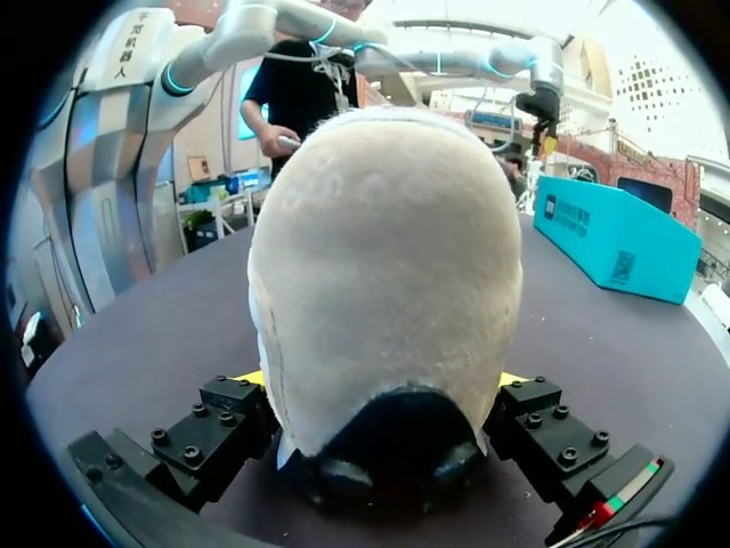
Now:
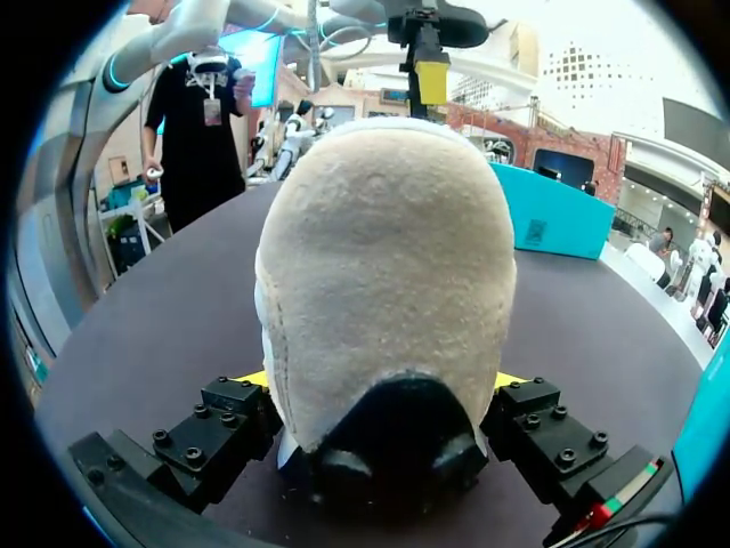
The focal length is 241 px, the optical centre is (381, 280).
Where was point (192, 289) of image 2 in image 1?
[221, 289]
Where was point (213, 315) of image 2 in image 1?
[226, 319]
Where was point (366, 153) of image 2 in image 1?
moved
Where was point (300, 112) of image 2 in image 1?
hidden
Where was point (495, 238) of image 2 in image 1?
moved
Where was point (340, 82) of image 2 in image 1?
[425, 103]
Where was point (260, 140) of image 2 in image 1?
hidden
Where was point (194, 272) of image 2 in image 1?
[231, 272]
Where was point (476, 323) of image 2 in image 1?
moved
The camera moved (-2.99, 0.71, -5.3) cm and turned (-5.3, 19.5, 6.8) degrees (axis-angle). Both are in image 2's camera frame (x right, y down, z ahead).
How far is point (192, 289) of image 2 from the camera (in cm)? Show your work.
Match in image 1: (221, 289)
Lens distortion: too large to triangulate
Depth by eye ≈ 20.3 cm
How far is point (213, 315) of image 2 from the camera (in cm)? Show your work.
Match in image 1: (226, 319)
Lens distortion: too large to triangulate
Depth by eye ≈ 17.6 cm
